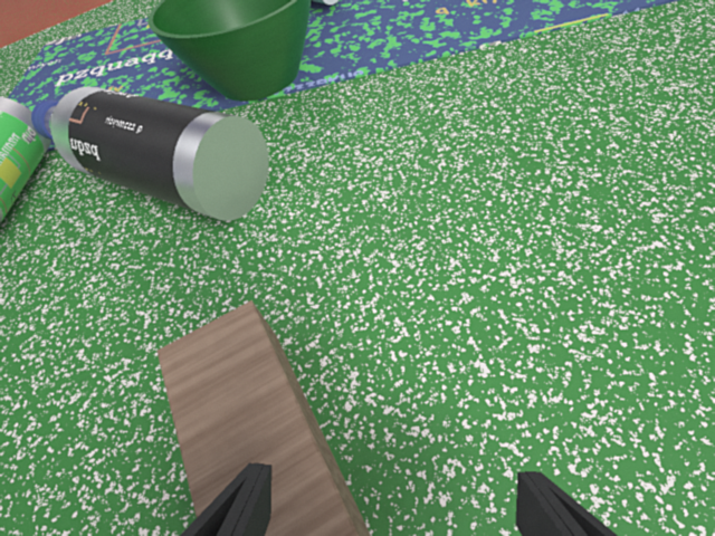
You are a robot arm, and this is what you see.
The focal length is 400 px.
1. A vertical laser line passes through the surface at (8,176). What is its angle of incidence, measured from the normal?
83°.
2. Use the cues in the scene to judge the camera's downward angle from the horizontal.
53°.
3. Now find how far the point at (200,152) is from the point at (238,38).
4.5in.
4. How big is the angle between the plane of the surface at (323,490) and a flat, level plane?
0°.
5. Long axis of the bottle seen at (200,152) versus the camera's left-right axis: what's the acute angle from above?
28°.
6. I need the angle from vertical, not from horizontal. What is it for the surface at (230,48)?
20°.
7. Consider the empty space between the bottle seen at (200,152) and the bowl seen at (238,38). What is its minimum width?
1.8in.
